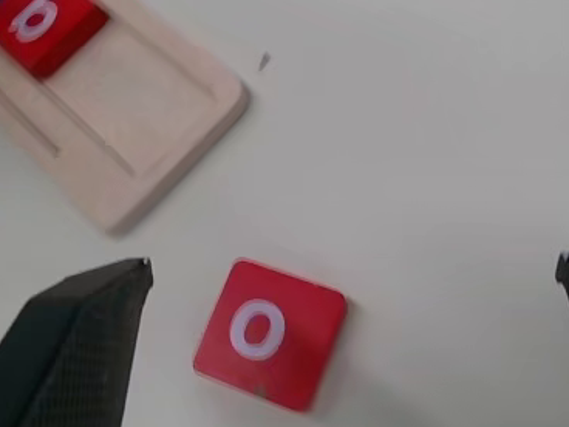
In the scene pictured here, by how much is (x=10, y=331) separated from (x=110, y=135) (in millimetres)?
128

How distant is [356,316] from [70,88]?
4.66 inches

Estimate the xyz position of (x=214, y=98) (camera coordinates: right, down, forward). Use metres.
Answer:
(-0.021, -0.035, 0.188)

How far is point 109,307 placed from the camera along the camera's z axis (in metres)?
0.084

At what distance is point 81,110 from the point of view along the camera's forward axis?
0.197 metres

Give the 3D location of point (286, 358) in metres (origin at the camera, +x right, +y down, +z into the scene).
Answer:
(0.001, 0.035, 0.150)

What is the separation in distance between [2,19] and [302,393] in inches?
6.35

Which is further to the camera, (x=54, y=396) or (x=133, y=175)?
(x=133, y=175)

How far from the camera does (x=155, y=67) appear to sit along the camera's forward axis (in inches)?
7.79

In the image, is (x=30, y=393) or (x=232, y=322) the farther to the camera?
(x=232, y=322)

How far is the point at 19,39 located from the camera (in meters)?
0.204

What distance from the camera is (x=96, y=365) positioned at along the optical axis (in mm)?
78

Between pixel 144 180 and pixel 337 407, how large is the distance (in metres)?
0.086

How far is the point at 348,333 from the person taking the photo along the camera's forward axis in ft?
0.521

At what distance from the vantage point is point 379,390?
15.2cm

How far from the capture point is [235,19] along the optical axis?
0.205m

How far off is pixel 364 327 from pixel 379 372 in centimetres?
1.2

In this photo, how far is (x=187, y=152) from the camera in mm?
184

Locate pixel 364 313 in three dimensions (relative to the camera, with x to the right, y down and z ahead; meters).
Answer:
(0.021, 0.026, 0.160)

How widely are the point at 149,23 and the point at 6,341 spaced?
15.3 centimetres

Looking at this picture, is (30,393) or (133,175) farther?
(133,175)
